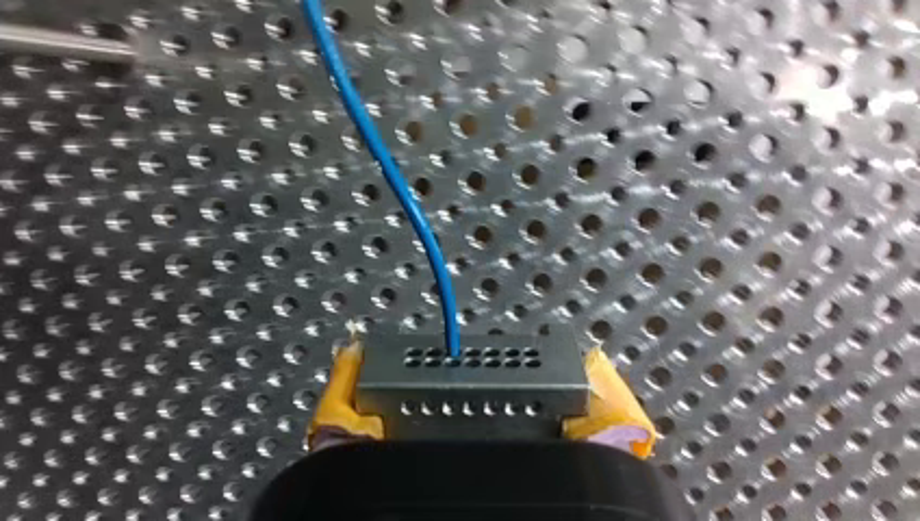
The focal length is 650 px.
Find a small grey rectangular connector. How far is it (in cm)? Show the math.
Position in the image: (502, 391)
Edges: (358, 386), (586, 383)
Size in pixels = sqrt((586 - 358)**2 + (386 - 383)**2) = 228 px
Actual size ~ 4.4 cm
Distance from the camera = focal length * actual size / size in pixels = 650 * 4.4 / 228 = 12.5 cm
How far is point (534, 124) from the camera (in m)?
0.230
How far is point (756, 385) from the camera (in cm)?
24.4
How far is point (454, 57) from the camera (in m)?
0.227
